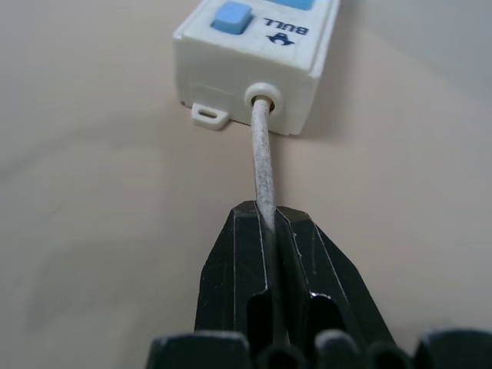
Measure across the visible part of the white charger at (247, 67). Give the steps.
True span ≈ 6.2 cm
Opposite edges: (175, 67), (323, 67)
Apparent span = 323 - 175 = 148 px
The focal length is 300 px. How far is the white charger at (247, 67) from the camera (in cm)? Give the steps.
Depth = focal length * true span / apparent span = 300 * 6.2 / 148 = 12.6 cm
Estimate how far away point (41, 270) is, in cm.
10.2
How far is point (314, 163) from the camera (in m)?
0.141
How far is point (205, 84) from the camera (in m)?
0.132
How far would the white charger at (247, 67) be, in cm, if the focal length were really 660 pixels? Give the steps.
Depth = focal length * true span / apparent span = 660 * 6.2 / 148 = 27.6 cm
